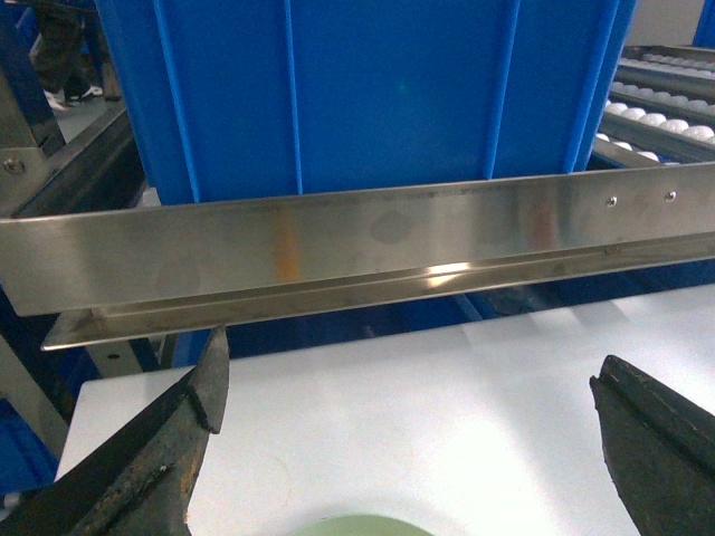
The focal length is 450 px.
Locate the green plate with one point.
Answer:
(352, 525)

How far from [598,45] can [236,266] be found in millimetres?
282

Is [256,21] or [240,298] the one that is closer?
[256,21]

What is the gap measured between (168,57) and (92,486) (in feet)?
0.792

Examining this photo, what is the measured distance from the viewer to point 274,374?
404 millimetres

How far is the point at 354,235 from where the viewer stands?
32.0cm

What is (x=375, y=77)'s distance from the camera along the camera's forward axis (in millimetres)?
275

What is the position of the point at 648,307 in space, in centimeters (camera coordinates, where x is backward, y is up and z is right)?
(-48.9, -3.6, 31.0)

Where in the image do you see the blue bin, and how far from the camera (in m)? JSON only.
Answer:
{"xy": [358, 99], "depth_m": 0.280}

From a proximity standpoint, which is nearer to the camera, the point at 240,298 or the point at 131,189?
the point at 240,298

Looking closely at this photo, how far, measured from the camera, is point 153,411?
7.9 cm

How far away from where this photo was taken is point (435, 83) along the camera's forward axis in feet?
0.931

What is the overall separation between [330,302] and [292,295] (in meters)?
0.030

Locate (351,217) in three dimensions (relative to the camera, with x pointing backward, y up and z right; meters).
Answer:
(-0.311, 0.041, -0.010)

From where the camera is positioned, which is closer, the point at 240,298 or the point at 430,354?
the point at 240,298

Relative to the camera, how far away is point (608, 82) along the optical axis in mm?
312

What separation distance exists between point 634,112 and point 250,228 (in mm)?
642

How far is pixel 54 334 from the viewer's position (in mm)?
329

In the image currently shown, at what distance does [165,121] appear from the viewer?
26.2 centimetres
